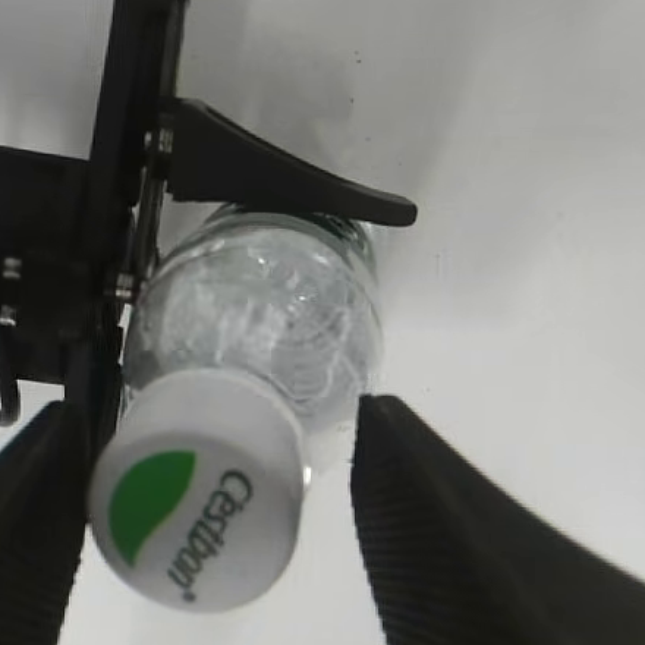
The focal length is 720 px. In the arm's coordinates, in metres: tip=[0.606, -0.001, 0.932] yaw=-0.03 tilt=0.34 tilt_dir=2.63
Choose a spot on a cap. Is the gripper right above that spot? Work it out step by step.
Cap: pixel (197, 510)
Going straight down, the gripper lands at: (221, 452)
Offset right in the image ≈ 0.007 m, after correcting for the viewing angle (in raw pixels, the point is left of the landing spot)
Offset up in the image ≈ 0.008 m, after correcting for the viewing angle (in raw pixels, the point is below the landing spot)
Image right, in the arm's axes = (cos(yaw), sin(yaw)) = (cos(-0.03), sin(-0.03)) = (1.000, -0.030)
Image up, in the arm's axes = (-sin(yaw), cos(yaw)) = (0.030, 1.000)
Move = offset right · image right + offset up · image up = 0.007 · (1.000, -0.030) + 0.008 · (0.030, 1.000) = (0.007, 0.008) m
Target = tip + move = (0.606, -0.001) + (0.007, 0.008) = (0.613, 0.007) m
Distance to move = √(0.007² + 0.008²) = 0.011 m
Lined up (within 0.02 m)? 0.011 < 0.02, so yes
